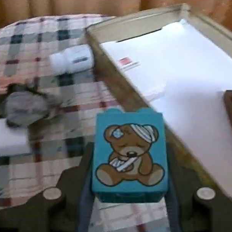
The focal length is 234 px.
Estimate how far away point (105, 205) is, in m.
0.195
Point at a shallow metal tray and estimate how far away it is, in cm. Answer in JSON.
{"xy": [216, 33], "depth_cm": 35.5}
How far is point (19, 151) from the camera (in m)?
0.212
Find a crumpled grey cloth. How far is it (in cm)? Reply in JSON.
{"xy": [27, 108], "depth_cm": 21.4}
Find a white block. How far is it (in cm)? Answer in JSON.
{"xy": [4, 138], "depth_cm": 20.7}
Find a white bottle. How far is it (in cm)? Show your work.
Position in the image: (73, 59)
Opposite edges: (50, 64), (93, 56)
Apparent size = sqrt((93 - 50)^2 + (64 - 56)^2) = 44 px
Actual size ≈ 5.8 cm
Depth = focal length * actual size / apparent size = 234 * 5.8 / 44 = 30.8 cm
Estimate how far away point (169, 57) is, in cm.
34.4
